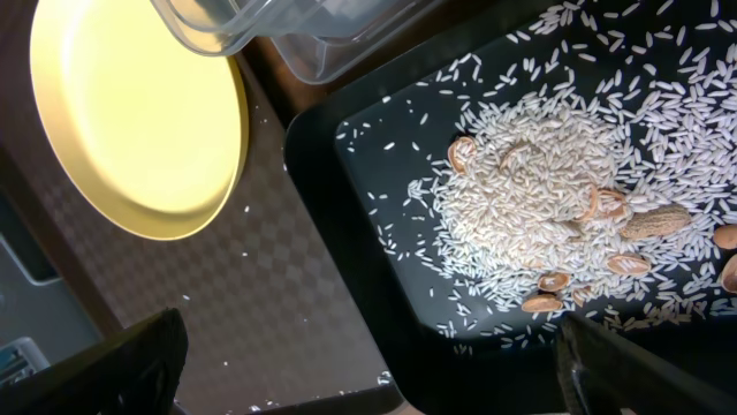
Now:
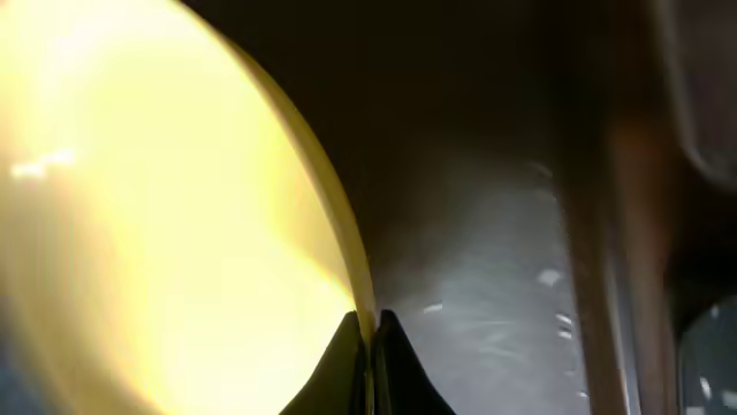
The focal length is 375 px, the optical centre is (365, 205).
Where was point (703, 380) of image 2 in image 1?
[368, 194]
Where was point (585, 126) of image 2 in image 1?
[265, 78]
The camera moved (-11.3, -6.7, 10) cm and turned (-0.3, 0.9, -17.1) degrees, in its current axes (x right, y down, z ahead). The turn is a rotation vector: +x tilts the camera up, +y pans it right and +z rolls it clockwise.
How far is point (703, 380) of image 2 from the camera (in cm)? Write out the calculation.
Same point in image 1: (368, 194)
Lens distortion: small
Corrected for the turn = (368, 194) rotated by (0.3, -0.9, 17.1) degrees = (366, 193)
Parallax in x = 366 − 703 = -337 px
Pixels from centre = 366 − 365 = 1 px
Depth = (focal length × move right − pixels from centre × move ahead) ÷ parallax = (375 × (-11.3) − 1 × 10) ÷ (-337) = (-4237.5 − 10) ÷ (-337) = -4247.5 ÷ (-337) = 12.6 cm
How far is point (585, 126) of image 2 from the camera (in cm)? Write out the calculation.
Same point in image 1: (265, 78)
Lens distortion: small
Corrected for the turn = (265, 78) rotated by (0.3, -0.9, 17.1) degrees = (301, 51)
Parallax in x = 301 − 585 = -284 px
Pixels from centre = 301 − 365 = -64 px
Depth = (focal length × move right − pixels from centre × move ahead) ÷ parallax = (375 × (-11.3) − (-64) × 10) ÷ (-284) = (-4237.5 − (-640)) ÷ (-284) = -3597.5 ÷ (-284) = 12.7 cm
